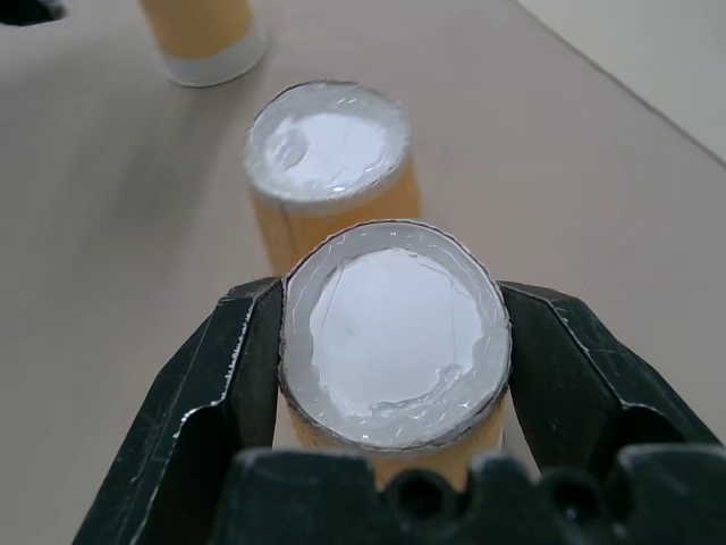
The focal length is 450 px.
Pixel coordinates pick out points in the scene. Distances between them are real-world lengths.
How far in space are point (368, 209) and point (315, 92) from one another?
4.8 cm

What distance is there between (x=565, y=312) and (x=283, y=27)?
341 millimetres

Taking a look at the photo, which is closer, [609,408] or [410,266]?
[609,408]

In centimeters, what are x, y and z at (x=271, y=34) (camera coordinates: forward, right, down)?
(33.8, -6.4, -18.0)

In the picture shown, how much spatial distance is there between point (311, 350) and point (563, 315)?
0.050 m

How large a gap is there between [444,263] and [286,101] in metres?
0.087

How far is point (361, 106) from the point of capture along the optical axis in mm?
153

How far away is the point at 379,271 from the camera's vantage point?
105 millimetres

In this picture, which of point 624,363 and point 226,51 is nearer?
point 624,363

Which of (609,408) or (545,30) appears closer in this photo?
(609,408)

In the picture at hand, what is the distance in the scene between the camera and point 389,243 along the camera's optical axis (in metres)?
0.110

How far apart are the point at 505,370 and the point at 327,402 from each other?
0.116ft

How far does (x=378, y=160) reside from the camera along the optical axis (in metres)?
0.140

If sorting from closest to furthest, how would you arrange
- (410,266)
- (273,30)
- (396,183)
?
(410,266), (396,183), (273,30)

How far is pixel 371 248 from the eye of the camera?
0.360 ft

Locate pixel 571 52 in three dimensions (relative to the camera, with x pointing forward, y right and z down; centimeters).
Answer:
(29.9, 14.5, -14.8)

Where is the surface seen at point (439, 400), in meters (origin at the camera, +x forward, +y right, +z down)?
(0.085, 0.016, 0.024)

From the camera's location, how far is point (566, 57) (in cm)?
29.6

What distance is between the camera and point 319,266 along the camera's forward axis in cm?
10.8

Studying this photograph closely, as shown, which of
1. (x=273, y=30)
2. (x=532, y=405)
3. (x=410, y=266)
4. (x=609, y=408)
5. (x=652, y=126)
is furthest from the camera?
(x=273, y=30)

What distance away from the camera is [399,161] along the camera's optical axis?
0.459ft

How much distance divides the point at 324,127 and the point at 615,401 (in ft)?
0.392

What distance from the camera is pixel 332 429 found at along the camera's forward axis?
0.084m
